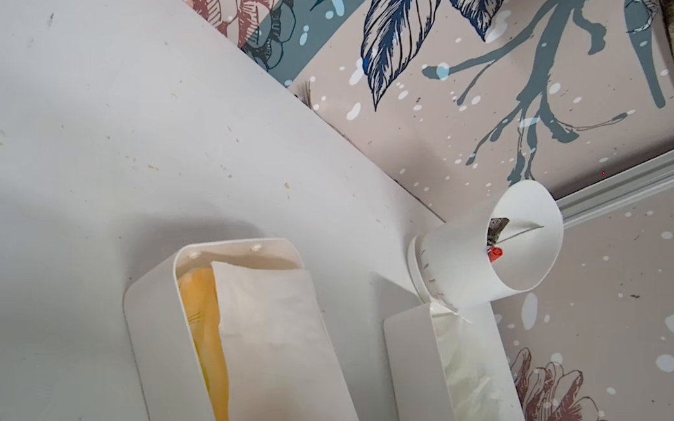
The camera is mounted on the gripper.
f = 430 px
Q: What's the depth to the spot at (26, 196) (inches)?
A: around 9.3 inches
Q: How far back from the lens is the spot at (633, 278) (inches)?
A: around 32.6 inches
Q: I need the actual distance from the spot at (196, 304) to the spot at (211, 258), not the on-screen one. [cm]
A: around 3.5 centimeters
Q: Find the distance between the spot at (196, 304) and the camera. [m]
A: around 0.239 meters
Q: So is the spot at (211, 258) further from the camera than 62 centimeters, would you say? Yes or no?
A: no
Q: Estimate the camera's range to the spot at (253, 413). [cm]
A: around 23.4 centimeters
